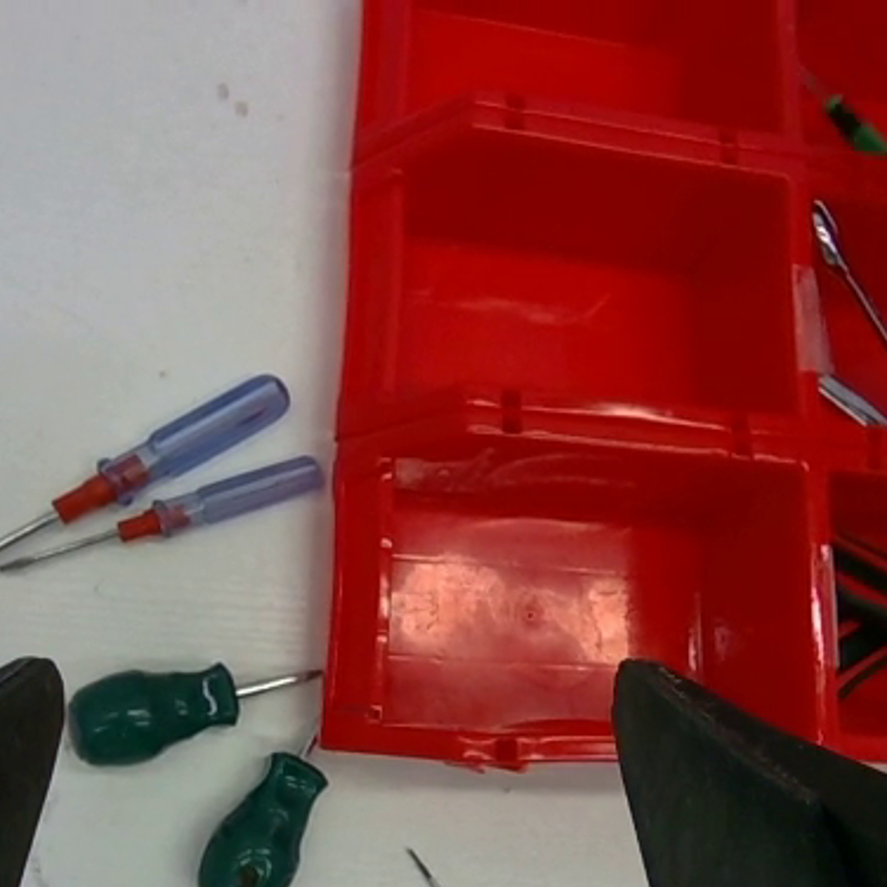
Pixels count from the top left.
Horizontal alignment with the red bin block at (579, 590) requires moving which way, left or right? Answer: That's right.
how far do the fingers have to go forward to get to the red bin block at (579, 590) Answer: Approximately 16.4 centimetres.
